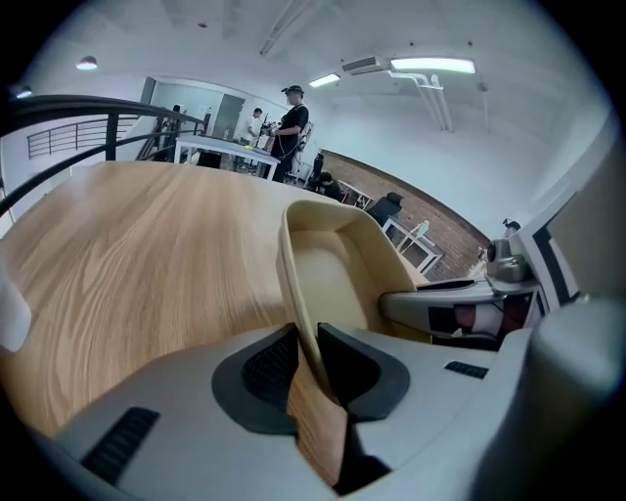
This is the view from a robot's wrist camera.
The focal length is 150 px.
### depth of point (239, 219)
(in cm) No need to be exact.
It's about 28cm away.

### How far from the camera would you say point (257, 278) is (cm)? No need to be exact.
Roughly 19cm from the viewpoint.

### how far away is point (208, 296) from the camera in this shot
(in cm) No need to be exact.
About 14cm from the camera.

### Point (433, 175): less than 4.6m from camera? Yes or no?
Yes.

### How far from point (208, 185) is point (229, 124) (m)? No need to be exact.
Somewhere around 6.16m.

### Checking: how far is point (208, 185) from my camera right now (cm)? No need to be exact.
It's 34cm away.

